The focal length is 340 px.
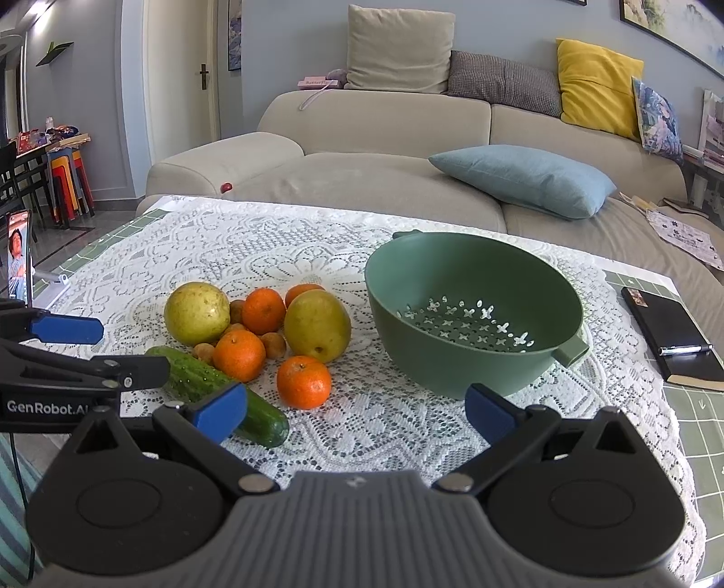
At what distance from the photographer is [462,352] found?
0.698ft

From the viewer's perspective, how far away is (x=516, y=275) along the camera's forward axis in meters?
0.34

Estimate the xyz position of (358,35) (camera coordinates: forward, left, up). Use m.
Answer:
(1.093, -0.005, 1.127)

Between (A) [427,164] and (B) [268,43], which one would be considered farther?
(B) [268,43]

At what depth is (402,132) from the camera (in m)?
1.19

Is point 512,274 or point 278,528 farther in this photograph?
point 512,274

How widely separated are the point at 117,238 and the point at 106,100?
6.937 feet

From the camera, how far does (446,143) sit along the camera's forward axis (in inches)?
45.61

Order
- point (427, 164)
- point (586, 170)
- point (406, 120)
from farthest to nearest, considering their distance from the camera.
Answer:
point (406, 120) > point (427, 164) > point (586, 170)

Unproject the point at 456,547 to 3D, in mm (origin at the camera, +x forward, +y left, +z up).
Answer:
(39, -15, -36)

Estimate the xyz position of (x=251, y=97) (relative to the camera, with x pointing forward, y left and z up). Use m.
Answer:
(1.462, 0.545, 1.078)

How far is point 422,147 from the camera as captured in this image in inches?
46.61

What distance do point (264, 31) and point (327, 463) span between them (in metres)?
1.87

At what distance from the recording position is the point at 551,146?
1.05 metres

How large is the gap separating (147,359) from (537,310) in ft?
1.11

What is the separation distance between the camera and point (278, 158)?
3.702 feet

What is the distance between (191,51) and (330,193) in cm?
263.5

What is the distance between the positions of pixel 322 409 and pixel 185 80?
303.6 centimetres

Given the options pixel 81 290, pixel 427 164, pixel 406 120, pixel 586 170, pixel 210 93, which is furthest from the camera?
pixel 210 93

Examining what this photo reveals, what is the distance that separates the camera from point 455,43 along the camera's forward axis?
1090 millimetres

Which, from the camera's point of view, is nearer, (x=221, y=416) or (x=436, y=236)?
(x=221, y=416)

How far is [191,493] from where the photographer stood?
49 mm

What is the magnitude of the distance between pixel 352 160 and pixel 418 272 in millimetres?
761
